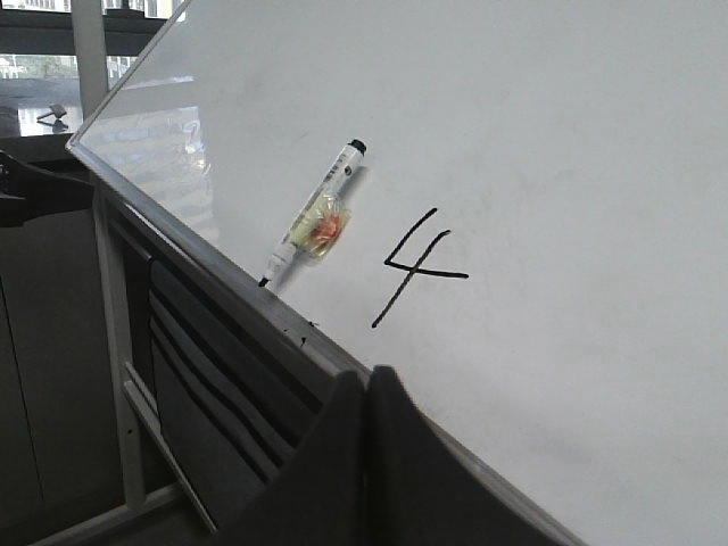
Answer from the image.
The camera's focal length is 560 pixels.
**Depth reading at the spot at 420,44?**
46.8 centimeters

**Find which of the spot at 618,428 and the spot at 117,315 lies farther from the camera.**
The spot at 117,315

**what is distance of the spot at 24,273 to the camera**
92.1 centimeters

